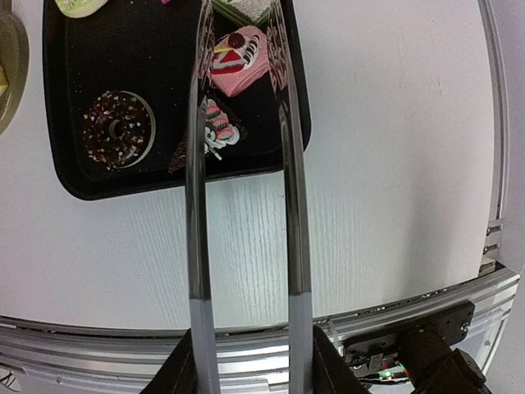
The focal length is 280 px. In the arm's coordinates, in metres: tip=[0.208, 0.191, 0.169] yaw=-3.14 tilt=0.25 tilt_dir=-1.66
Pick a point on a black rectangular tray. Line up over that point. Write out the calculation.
Black rectangular tray: pixel (75, 123)
Where the gripper would land: (250, 212)
Offset right in the picture ~ -0.175 m
Offset up in the picture ~ 0.095 m
Picture right, in the arm's axes = (cos(yaw), sin(yaw)) = (cos(-3.14), sin(-3.14)) = (-1.000, -0.002)
Picture up, in the arm's axes = (-sin(yaw), cos(yaw)) = (0.002, -1.000)
Move = offset right * picture right + offset up * picture up = -0.175 * (-1.000, -0.002) + 0.095 * (0.002, -1.000) = (0.175, -0.095) m
Goal = tip + move = (0.208, 0.191) + (0.175, -0.095) = (0.383, 0.096) m
Distance to move = sqrt(0.175**2 + (-0.095)**2) = 0.199 m
Already lined up (within 0.02 m)? 0.199 >= 0.02, so no
